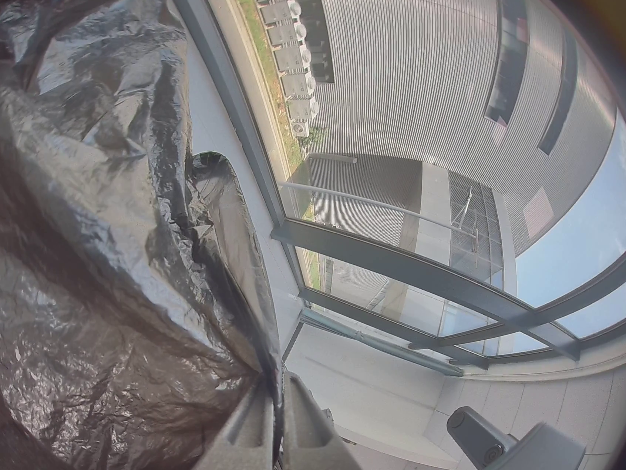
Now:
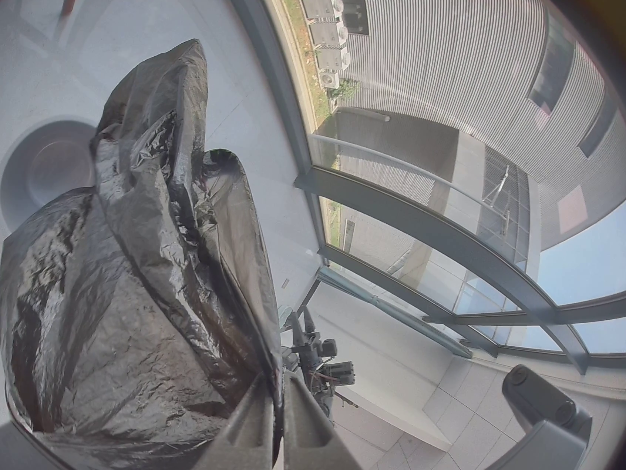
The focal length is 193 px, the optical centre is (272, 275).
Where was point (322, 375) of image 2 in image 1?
hidden
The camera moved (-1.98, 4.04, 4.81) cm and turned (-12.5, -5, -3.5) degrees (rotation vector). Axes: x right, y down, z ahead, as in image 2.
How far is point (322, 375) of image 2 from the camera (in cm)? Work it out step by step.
Same point in image 1: hidden, so can't triangulate
Depth by eye ≈ 41.3 cm
